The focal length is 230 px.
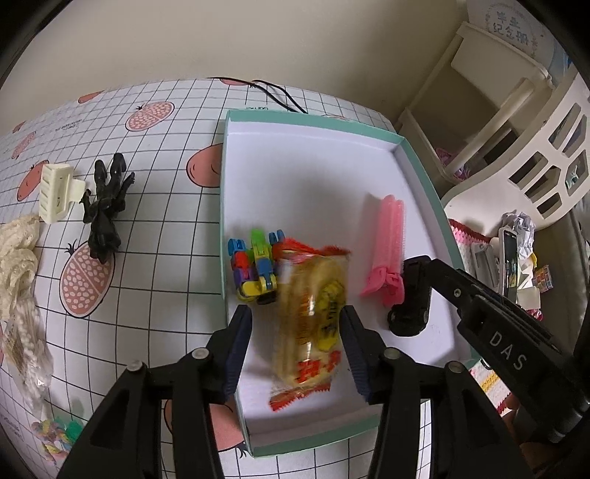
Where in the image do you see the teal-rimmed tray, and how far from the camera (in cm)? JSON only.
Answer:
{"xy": [423, 173], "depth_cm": 23.3}

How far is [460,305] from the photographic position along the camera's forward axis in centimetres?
10.5

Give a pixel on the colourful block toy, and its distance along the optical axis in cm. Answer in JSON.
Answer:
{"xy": [254, 265], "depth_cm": 13.8}

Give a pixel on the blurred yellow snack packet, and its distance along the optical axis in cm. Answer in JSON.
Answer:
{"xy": [313, 317], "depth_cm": 11.3}

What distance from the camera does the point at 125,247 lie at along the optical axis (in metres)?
0.147

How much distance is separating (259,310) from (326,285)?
6.2cm

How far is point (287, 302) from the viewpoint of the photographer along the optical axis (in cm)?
12.0

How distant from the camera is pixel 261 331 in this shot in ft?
0.492

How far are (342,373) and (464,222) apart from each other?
28.4 centimetres

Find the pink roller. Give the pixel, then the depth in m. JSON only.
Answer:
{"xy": [387, 236], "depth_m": 0.184}

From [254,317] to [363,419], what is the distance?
114 millimetres

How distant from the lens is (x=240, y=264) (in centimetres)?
13.5

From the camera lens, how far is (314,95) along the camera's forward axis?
30.1cm

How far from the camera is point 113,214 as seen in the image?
147 mm

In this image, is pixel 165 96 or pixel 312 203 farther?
pixel 165 96

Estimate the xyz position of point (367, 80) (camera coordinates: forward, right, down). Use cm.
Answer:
(33.8, 14.6, -34.5)

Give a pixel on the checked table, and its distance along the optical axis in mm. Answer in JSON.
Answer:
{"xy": [155, 228], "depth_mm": 160}

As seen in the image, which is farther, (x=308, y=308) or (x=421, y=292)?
(x=421, y=292)

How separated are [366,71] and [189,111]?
0.337 metres

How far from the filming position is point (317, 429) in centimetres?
12.6

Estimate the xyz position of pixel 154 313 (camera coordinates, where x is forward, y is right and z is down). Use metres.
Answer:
(0.137, -0.100, 0.042)

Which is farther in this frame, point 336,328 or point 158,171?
point 158,171
